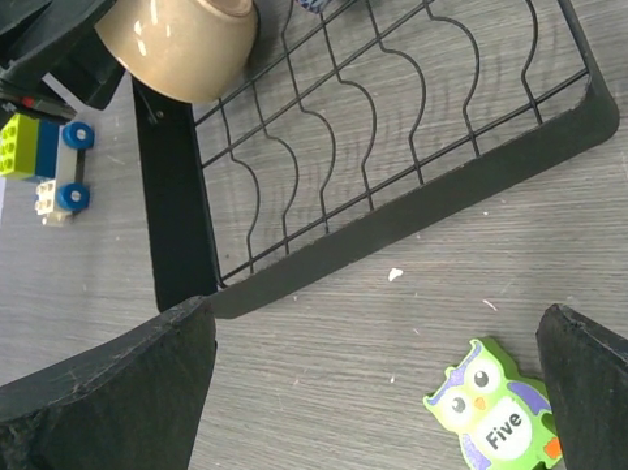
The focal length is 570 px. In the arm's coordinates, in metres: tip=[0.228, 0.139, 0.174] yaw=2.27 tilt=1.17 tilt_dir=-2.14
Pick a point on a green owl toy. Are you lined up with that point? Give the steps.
Green owl toy: pixel (491, 405)
Where the gripper would land if lowered straight down: (570, 335)
Offset right in the image ≈ -0.035 m
Offset up in the image ≈ -0.033 m
Image right, in the arm's axes = (cos(yaw), sin(yaw)) = (cos(2.27), sin(2.27)) = (-0.644, 0.765)
Image up, in the arm's axes = (-sin(yaw), cos(yaw)) = (-0.765, -0.644)
Move = offset right · image right + offset up · image up = -0.035 · (-0.644, 0.765) + (-0.033) · (-0.765, -0.644) = (0.048, -0.006) m
Goal = tip + move = (0.228, 0.139) + (0.048, -0.006) = (0.276, 0.133) m
Distance to move = √(0.048² + (-0.006)²) = 0.048 m
Lined up (within 0.02 m)? 0.048 ≥ 0.02, so no
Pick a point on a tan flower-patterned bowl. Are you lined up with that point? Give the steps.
Tan flower-patterned bowl: pixel (176, 30)
Where the gripper would land if lowered straight down: (570, 335)
Offset right in the image ≈ -0.200 m
Offset up in the image ≈ 0.191 m
Image right, in the arm's axes = (cos(yaw), sin(yaw)) = (cos(2.27), sin(2.27)) = (-0.644, 0.765)
Image up, in the arm's axes = (-sin(yaw), cos(yaw)) = (-0.765, -0.644)
Move = offset right · image right + offset up · image up = -0.200 · (-0.644, 0.765) + 0.191 · (-0.765, -0.644) = (-0.017, -0.276) m
Goal = tip + move = (0.228, 0.139) + (-0.017, -0.276) = (0.211, -0.137) m
Distance to move = √((-0.017)² + (-0.276)²) = 0.277 m
Lined up (within 0.02 m)? 0.277 ≥ 0.02, so no
